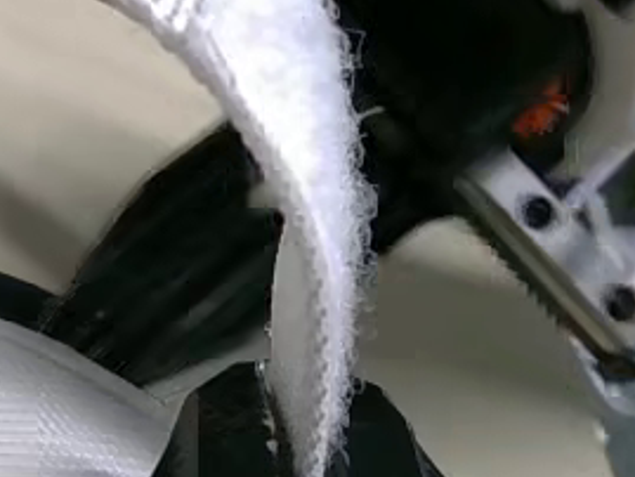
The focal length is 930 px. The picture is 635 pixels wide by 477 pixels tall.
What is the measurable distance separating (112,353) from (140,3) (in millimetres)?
82

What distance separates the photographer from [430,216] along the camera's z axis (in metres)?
0.169

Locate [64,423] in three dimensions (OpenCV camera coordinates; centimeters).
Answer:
(-3.0, 2.2, 10.8)

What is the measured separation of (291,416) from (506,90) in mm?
85

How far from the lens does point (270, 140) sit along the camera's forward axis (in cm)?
6.6

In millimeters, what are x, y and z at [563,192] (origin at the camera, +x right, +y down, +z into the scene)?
(40, -7, 163)

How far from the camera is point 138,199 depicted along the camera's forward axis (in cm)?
14.8

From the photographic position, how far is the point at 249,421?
73 millimetres

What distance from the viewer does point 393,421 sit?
7.5cm

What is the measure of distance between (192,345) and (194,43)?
0.280ft

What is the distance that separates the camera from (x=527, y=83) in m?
0.146

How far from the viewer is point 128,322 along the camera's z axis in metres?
0.137

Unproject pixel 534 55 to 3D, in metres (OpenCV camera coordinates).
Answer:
(0.032, -0.027, 0.145)

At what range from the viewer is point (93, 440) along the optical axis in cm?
11.0

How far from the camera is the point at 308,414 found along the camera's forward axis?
2.87 inches

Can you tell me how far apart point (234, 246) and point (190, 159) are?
0.057 ft
